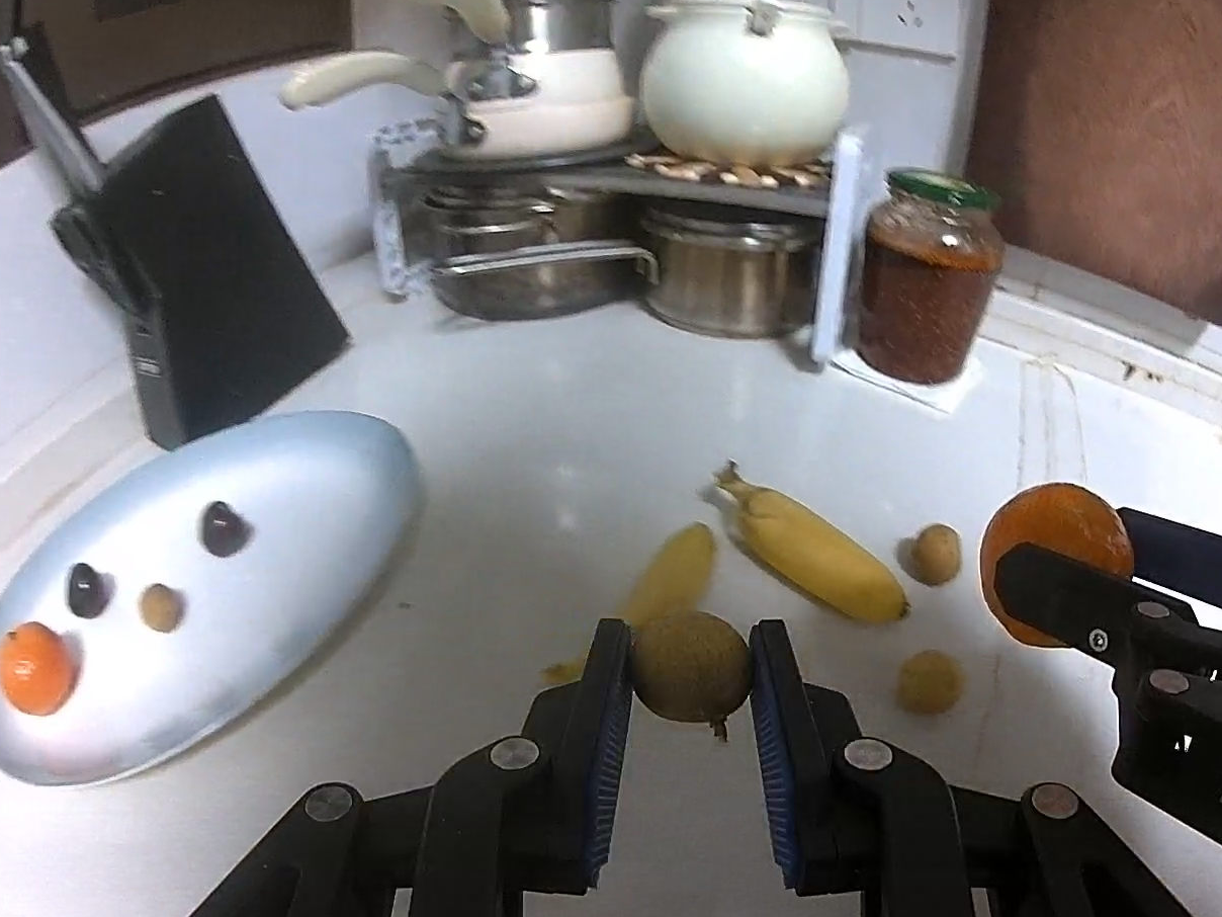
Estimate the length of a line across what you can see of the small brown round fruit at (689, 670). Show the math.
Physical span ≈ 2.1 cm
Endpoints: (672, 720), (708, 615)
Span in the image = √((708 - 672)² + (720 - 615)²) = 111 px
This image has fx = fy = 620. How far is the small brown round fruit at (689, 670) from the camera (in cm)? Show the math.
Depth = focal length · physical span / span in the image = 620 · 2.1 / 111 = 11.7 cm
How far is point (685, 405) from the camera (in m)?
0.396
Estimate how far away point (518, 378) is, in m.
0.416
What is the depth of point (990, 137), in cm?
40.0
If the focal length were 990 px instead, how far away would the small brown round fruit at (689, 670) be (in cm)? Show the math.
Depth = focal length · physical span / span in the image = 990 · 2.1 / 111 = 18.7 cm
